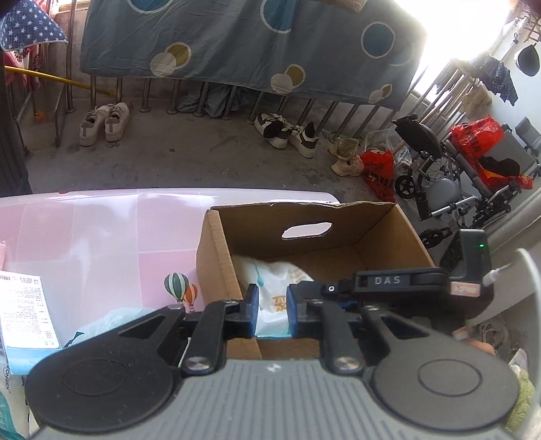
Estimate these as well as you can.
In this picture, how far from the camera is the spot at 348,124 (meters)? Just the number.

1.56

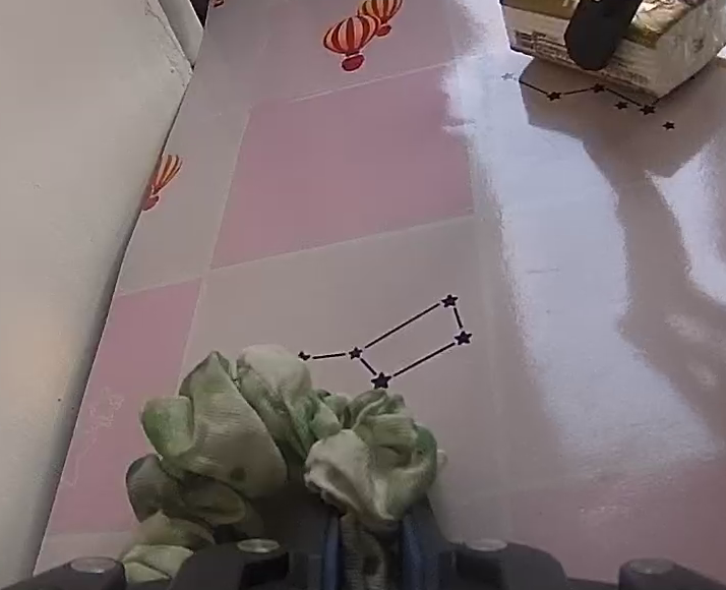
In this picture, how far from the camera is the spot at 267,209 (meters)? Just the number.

0.29

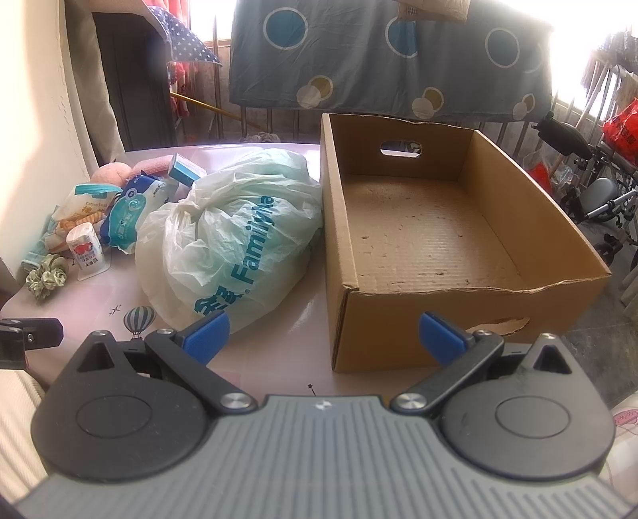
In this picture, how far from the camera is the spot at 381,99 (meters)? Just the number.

1.37

